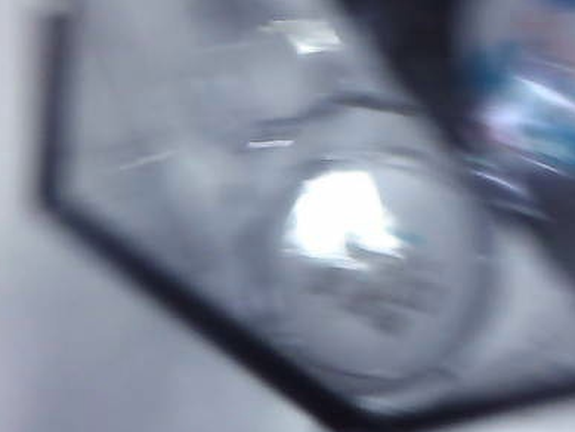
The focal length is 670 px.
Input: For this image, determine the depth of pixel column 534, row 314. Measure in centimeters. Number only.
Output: 15.1
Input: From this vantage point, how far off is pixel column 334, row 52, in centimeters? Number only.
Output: 17.5
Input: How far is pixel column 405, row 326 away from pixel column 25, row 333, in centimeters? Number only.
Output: 8.4
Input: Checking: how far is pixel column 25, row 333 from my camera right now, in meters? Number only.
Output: 0.156
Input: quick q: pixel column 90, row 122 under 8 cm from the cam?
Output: No
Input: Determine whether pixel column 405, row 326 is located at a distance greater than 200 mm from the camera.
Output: No
